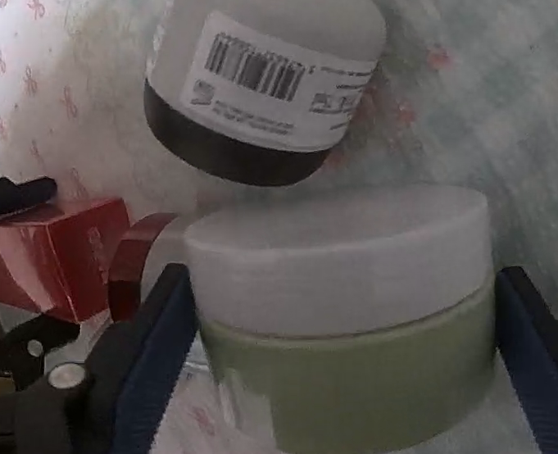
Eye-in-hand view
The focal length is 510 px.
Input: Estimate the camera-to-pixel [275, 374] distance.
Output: 0.088 m
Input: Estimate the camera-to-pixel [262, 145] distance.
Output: 0.105 m
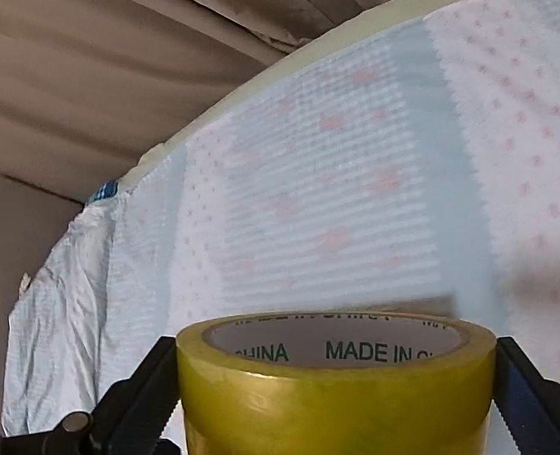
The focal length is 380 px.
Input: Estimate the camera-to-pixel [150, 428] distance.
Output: 0.084 m
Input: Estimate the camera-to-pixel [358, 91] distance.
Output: 0.492 m
